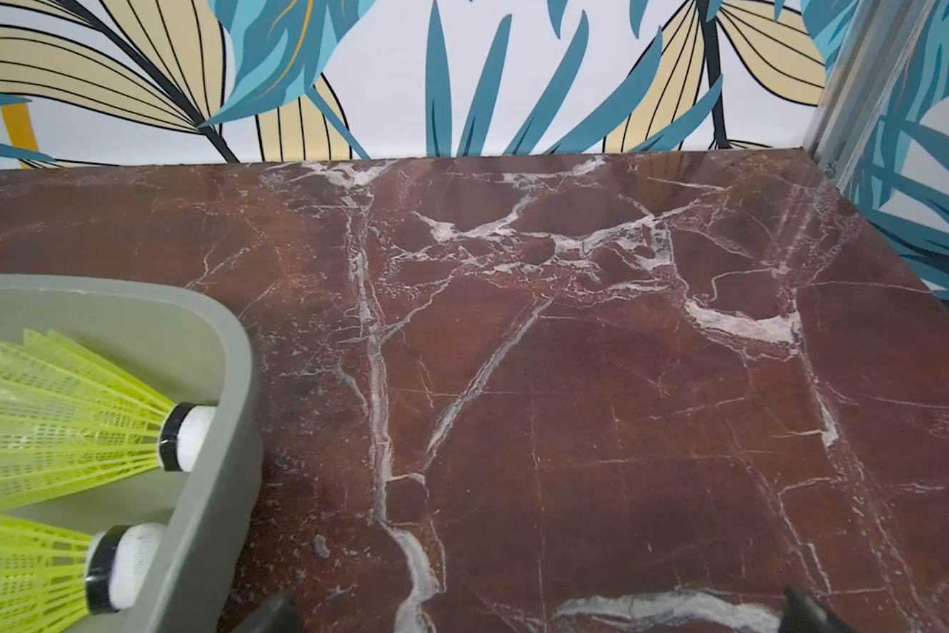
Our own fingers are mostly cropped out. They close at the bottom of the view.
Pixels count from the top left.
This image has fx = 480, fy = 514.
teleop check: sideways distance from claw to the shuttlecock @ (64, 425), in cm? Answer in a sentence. The left/right displacement of the shuttlecock @ (64, 425) relative to the tool tip is 17.3 cm left.
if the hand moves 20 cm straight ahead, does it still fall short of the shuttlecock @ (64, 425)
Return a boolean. false
